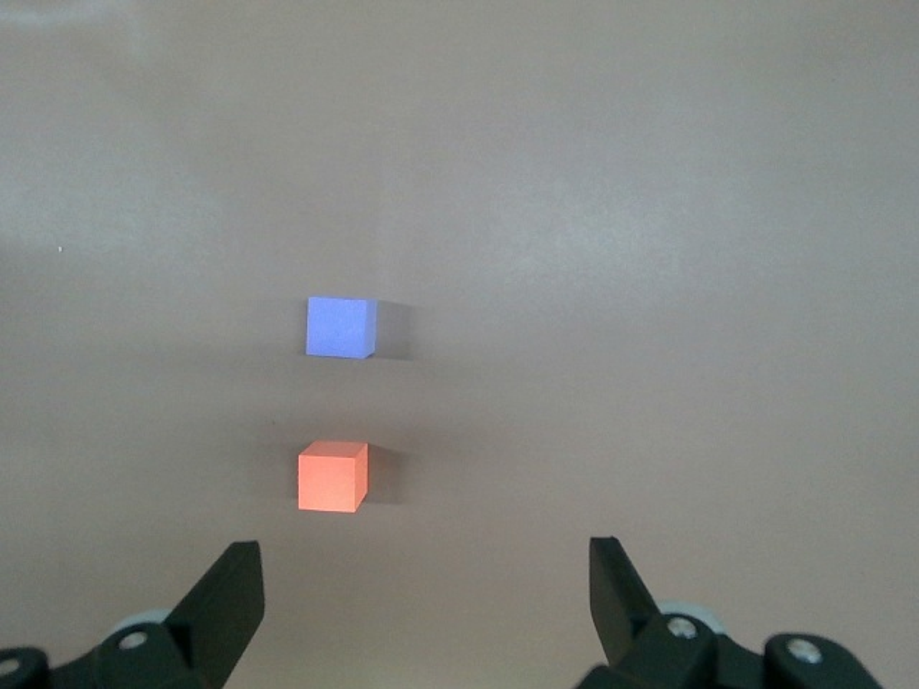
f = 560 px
Measured only along the gripper's pointing direction, how far away from the fingertips is the orange block at (x=333, y=467), in centimetres? No need to be exact. Use a full sentence.
=> The fingertips would draw even with the orange block at (x=333, y=467) after a forward move of 41 cm.
Give the sideways, vertical and forward/back distances from the fingertips to the blue block at (x=339, y=323). (in centimetres) No need to be exact. Use a full sentence.
=> To bring the fingertips to the blue block at (x=339, y=323), the gripper must move 11 cm left, 4 cm up and 41 cm forward.
Relative to where the hand is now, is the orange block at (x=333, y=467) left or right? Use a full sentence.
=> With the gripper as reference, the orange block at (x=333, y=467) sits to the left.
